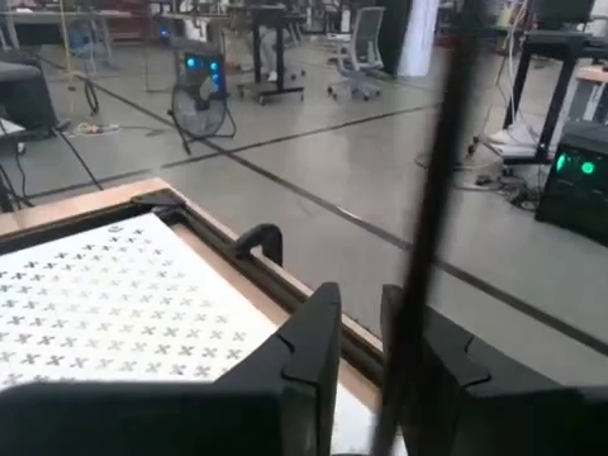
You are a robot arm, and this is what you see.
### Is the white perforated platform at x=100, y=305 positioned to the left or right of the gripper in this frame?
It's left for the white perforated platform at x=100, y=305.

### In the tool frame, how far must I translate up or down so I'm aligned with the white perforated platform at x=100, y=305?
Go 57mm down.

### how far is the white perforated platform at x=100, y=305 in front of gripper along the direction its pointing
93mm ahead.

